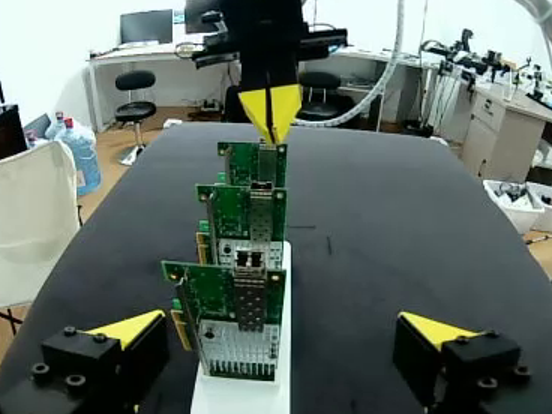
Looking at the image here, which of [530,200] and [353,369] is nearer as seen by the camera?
[353,369]

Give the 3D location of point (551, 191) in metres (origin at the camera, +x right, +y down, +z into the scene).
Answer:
(2.014, -0.105, 1.655)

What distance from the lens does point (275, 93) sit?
0.719ft

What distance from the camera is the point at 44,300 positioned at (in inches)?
11.20

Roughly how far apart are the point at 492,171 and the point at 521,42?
6.309 feet

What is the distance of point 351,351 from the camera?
0.272 metres

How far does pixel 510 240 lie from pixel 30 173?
52.60 inches

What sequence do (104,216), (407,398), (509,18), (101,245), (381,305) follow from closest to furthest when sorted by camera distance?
(407,398), (381,305), (101,245), (104,216), (509,18)

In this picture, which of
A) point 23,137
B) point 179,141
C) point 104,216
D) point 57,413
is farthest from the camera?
point 23,137

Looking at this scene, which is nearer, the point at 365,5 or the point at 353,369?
the point at 353,369

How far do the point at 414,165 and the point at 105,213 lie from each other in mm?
569

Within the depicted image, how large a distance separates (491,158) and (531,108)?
496 mm

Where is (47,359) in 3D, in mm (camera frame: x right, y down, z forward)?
(-58, 39, 57)

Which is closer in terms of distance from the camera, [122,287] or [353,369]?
[353,369]

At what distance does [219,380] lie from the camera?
0.238 meters

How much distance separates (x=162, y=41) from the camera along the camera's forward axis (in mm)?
2688

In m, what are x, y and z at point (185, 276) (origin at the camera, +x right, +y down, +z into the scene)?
(-0.048, 0.037, 0.158)

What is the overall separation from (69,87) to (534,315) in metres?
2.974

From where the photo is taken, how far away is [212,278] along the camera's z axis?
16.0 cm

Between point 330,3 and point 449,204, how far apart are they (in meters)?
2.684

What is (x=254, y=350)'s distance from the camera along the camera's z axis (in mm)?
188

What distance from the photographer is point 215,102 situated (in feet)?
9.899

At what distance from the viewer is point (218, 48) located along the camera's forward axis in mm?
251
